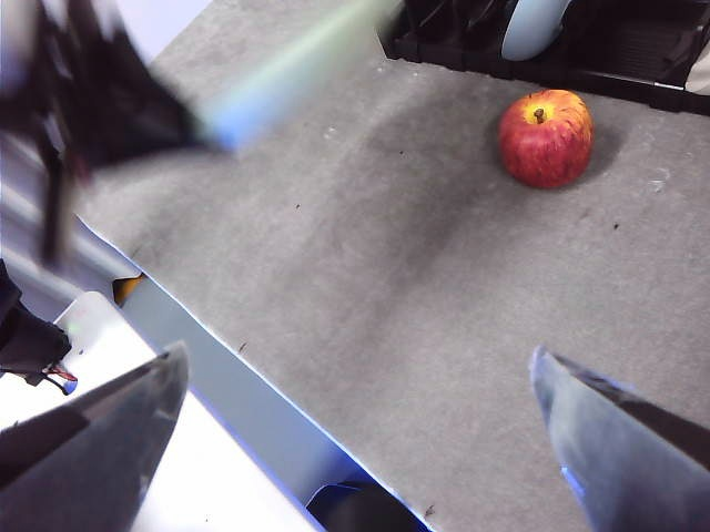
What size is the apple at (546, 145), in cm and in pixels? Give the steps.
Actual span ≈ 7.5 cm
Edges: (546, 90), (546, 187)
Span in the image = 187 - 90 = 97 px
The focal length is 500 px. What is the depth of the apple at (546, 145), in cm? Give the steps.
Distance = focal length · actual span / span in the image = 500 · 7.5 / 97 = 38.7 cm
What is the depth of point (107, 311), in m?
0.55
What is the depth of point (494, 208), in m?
0.43
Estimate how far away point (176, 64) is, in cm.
78.3
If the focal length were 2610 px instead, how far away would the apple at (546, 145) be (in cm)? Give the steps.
Distance = focal length · actual span / span in the image = 2610 · 7.5 / 97 = 201.8 cm
